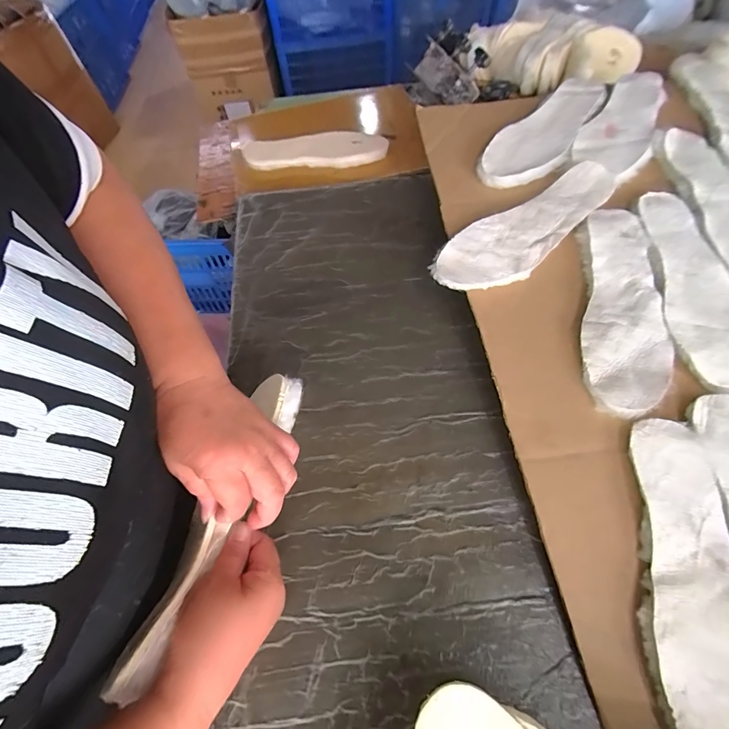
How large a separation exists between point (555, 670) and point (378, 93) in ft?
3.79

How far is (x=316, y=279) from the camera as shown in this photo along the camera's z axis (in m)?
0.55

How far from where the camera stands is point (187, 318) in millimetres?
317

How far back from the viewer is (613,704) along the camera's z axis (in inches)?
11.44

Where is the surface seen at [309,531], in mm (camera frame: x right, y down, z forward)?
(-55, 166, 368)

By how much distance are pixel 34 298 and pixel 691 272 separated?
614mm

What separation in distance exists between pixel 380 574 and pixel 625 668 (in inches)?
8.16

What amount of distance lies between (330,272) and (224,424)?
1.081 ft

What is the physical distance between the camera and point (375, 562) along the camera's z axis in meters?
0.35

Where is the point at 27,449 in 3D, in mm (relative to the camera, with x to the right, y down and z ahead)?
(-147, 37, 161)

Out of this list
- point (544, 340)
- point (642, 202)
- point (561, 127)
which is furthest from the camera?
point (561, 127)

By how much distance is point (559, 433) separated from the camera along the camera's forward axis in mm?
390

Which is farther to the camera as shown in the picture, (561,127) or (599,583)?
(561,127)

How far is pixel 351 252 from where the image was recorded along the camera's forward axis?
22.68 inches

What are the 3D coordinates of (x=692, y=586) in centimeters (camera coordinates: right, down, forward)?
(27.5, 18.6, 31.0)

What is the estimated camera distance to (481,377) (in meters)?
0.45

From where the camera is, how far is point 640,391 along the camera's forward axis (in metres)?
0.38

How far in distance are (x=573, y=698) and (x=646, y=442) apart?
9.05 inches

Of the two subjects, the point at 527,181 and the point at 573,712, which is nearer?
the point at 573,712

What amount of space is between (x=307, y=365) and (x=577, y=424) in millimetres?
312

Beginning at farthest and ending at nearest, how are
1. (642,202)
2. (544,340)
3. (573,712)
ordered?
(642,202) → (544,340) → (573,712)

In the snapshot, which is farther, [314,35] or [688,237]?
[314,35]

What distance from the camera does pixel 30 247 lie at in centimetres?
18.1
